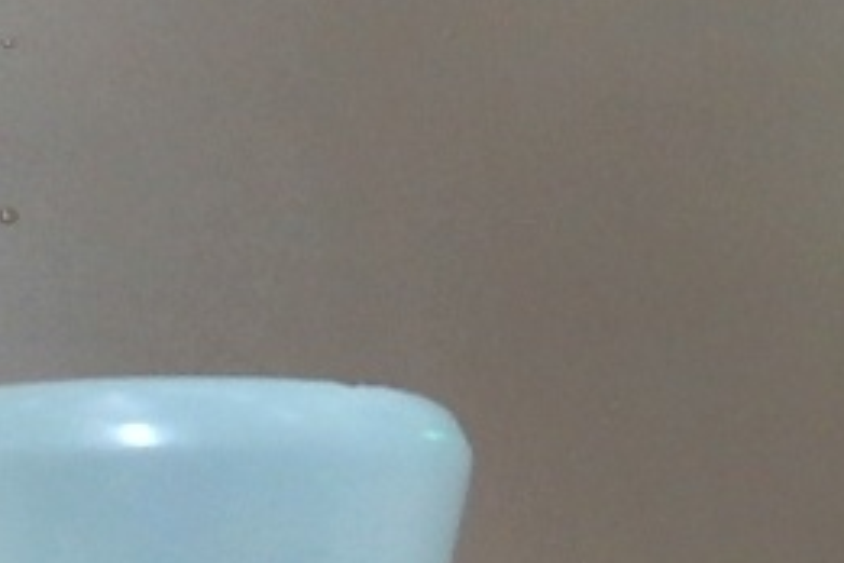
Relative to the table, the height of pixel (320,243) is 0.0 in.
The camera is 13.3 in above the table.
